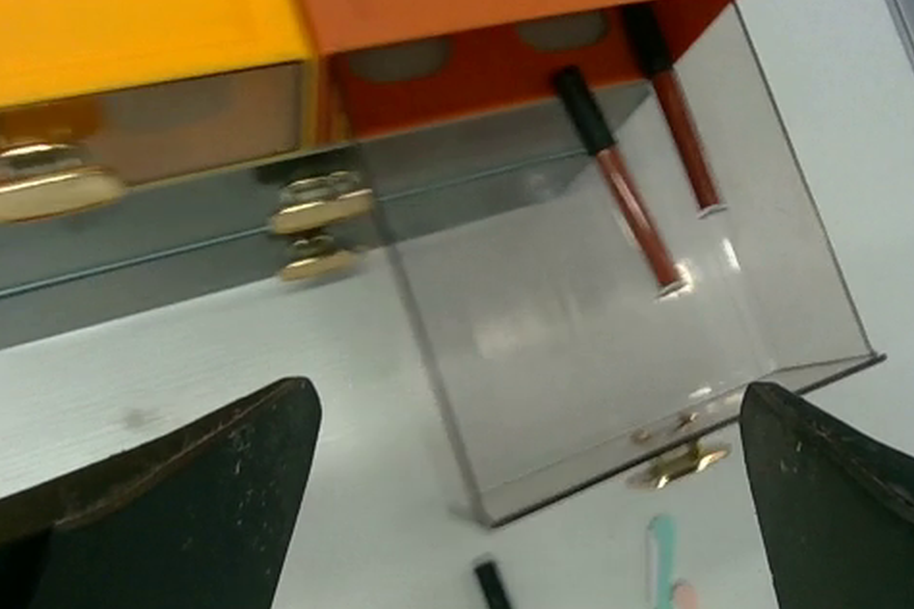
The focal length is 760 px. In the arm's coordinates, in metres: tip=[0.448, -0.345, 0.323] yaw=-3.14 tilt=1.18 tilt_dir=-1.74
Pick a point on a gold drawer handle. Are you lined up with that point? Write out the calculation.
Gold drawer handle: pixel (49, 180)
Spot straight below the gripper: (343, 469)
Error right in the image ≈ -0.111 m
Error up in the image ≈ 0.066 m
Image right, in the arm's axes = (cos(yaw), sin(yaw)) = (cos(-3.14), sin(-3.14)) = (-1.000, -0.002)
Image up, in the arm's axes = (-sin(yaw), cos(yaw)) = (0.002, -1.000)
Move = error right * image right + error up * image up = -0.111 * (-1.000, -0.002) + 0.066 * (0.002, -1.000) = (0.111, -0.066) m
New position = tip + move = (0.448, -0.345) + (0.111, -0.066) = (0.559, -0.411) m
Distance to move = sqrt(0.111^2 + (-0.066)^2) = 0.129 m
Lined up (within 0.02 m)? 0.129 >= 0.02, so no
